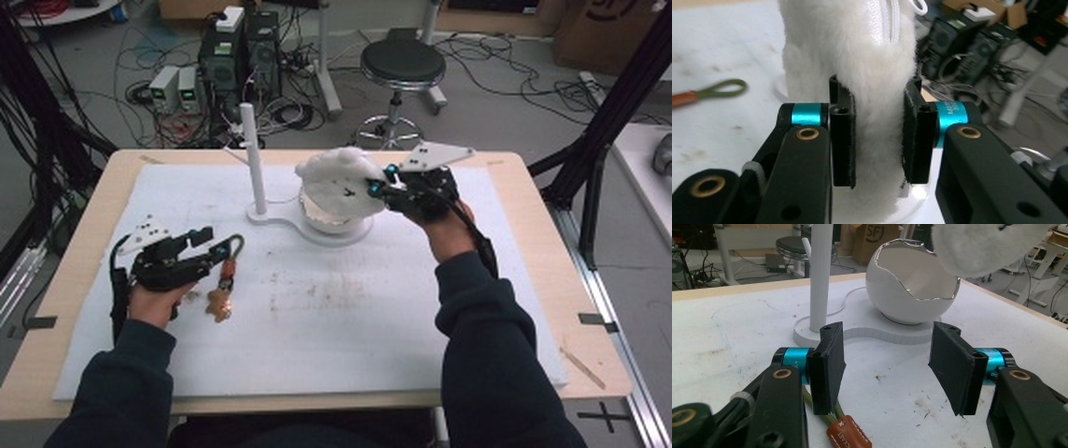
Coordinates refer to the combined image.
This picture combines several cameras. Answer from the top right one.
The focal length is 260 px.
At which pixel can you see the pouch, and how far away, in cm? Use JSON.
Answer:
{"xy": [838, 35], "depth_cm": 10.2}

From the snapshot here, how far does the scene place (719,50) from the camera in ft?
1.319

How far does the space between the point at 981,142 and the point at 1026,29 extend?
9.435ft

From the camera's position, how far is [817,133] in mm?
72

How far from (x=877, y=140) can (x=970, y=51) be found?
1699 millimetres

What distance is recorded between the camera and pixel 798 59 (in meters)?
0.142

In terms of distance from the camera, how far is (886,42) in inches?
4.10

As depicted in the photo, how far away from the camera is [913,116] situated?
9.0 centimetres

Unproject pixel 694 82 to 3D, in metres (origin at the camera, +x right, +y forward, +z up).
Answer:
(-0.241, 0.343, 0.040)

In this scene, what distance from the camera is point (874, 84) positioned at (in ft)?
0.329

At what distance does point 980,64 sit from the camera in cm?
162.0

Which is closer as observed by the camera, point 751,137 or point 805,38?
point 805,38

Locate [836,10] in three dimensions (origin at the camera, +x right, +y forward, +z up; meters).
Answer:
(-0.014, 0.104, 0.041)

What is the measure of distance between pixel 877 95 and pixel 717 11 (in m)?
0.507

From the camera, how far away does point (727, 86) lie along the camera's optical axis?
0.354 m

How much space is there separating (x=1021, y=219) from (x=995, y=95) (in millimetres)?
1881

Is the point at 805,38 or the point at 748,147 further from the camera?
the point at 748,147

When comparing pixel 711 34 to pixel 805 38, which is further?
pixel 711 34
